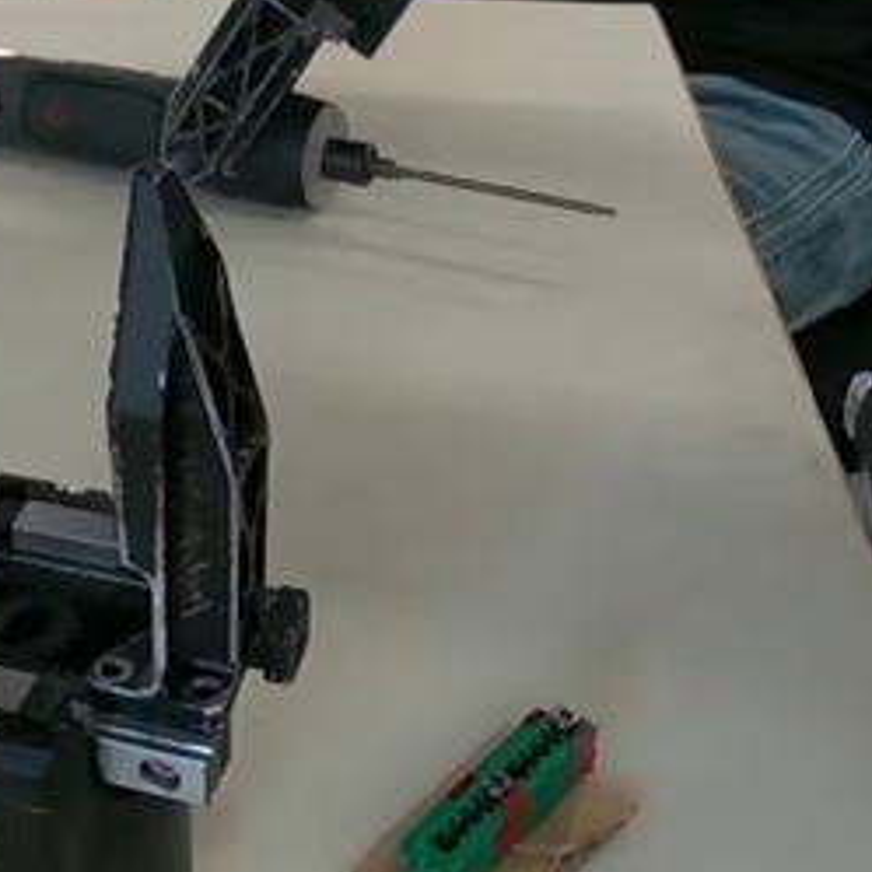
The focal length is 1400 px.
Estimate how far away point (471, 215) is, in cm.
46.5
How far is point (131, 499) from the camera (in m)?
0.180
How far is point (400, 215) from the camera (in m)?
0.465
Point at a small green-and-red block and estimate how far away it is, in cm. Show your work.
Position in the image: (520, 779)
Edge pixels: (460, 783), (520, 841)
Apparent size = √((520 - 460)² + (841 - 783)²) = 83 px
Actual size ≈ 1.5 cm
Distance = focal length · actual size / apparent size = 1400 · 1.5 / 83 = 25.3 cm
